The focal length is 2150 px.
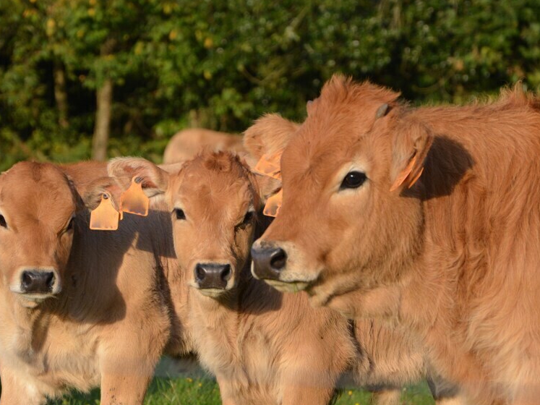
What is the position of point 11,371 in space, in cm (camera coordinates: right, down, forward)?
(-151, 99, 1256)

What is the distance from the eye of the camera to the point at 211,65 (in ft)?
143

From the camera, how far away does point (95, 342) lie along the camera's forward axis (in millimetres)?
12449

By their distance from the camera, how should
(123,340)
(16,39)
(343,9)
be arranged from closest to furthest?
(123,340) → (343,9) → (16,39)

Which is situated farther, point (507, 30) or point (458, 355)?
point (507, 30)

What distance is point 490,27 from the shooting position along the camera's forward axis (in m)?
40.9

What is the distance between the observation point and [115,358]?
1230 cm

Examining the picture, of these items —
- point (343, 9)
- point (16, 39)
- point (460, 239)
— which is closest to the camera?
point (460, 239)

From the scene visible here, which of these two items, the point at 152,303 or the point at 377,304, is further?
the point at 152,303

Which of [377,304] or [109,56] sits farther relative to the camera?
[109,56]

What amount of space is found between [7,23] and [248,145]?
3839 cm

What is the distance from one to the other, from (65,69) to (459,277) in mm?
45020

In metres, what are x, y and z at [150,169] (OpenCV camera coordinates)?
(-0.71, -0.20, 12.75)

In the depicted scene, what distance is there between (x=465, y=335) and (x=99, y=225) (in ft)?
11.8

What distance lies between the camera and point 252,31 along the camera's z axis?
41.5 metres

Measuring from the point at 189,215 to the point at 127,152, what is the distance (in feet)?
125

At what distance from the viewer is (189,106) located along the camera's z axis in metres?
48.7

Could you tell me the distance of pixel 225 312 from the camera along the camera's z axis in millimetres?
11862

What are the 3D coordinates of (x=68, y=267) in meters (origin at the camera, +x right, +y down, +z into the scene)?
(-1.18, 0.38, 12.59)

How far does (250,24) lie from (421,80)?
495 cm

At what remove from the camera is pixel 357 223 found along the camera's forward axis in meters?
9.04

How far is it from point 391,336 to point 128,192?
5.76ft

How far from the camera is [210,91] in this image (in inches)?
1878
